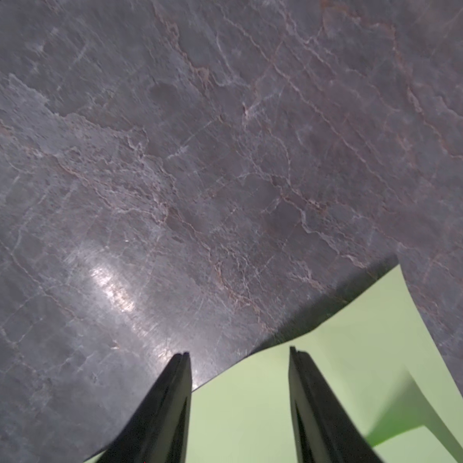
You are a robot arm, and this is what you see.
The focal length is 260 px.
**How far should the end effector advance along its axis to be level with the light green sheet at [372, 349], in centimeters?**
~3.9 centimeters

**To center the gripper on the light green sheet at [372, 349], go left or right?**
right

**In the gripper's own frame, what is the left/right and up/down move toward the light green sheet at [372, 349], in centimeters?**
right: 7.8 centimeters and down: 3.8 centimeters

